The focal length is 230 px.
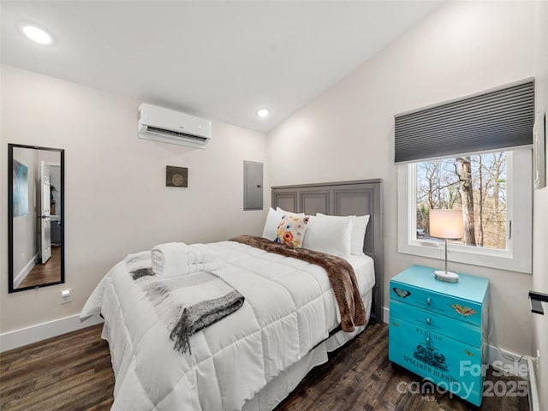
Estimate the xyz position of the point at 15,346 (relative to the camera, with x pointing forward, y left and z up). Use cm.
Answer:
(200, 224, -122)

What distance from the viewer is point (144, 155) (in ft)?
8.69

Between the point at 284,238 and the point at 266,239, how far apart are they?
14.4 inches

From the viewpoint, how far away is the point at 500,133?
1.73 metres

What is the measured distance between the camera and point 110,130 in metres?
2.44

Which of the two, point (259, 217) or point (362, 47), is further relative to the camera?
point (259, 217)

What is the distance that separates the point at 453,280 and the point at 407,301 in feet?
1.28

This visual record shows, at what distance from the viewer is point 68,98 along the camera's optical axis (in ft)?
7.27

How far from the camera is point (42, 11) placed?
1599 millimetres

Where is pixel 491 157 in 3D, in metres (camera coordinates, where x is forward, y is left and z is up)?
(1.91, -1.81, 0.39)

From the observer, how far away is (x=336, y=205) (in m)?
2.81

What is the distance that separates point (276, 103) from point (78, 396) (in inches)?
133

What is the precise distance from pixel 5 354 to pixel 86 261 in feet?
2.83

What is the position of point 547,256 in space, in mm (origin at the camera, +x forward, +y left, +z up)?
(1033, -1228, -229)

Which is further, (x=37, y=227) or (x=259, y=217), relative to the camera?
(x=259, y=217)

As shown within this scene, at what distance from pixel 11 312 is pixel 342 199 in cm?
335

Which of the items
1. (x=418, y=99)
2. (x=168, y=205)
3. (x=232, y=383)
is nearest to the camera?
(x=232, y=383)

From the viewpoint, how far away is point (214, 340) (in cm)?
107

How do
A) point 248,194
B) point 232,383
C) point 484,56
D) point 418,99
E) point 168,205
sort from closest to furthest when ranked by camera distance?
point 232,383 < point 484,56 < point 418,99 < point 168,205 < point 248,194

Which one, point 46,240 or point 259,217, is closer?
point 46,240

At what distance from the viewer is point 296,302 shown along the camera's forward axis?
1.47 metres

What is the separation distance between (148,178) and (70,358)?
1.77m

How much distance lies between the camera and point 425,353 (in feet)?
5.32
